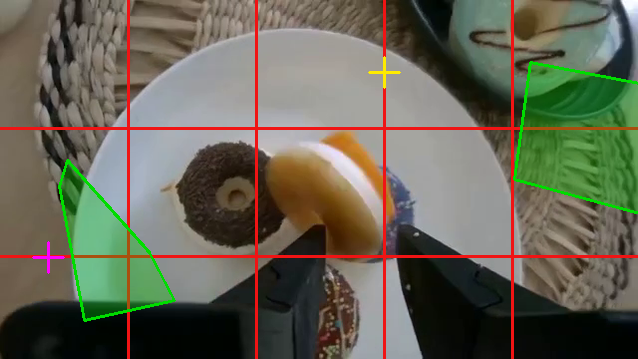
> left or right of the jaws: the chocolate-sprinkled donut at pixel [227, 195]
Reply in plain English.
With respect to the fingers, the chocolate-sprinkled donut at pixel [227, 195] is located on the left.
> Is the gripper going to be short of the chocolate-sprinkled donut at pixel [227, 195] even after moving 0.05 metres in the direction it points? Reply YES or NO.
NO
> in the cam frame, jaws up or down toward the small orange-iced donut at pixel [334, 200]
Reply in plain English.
In the camera picture, the vertical way to aim at the small orange-iced donut at pixel [334, 200] is up.
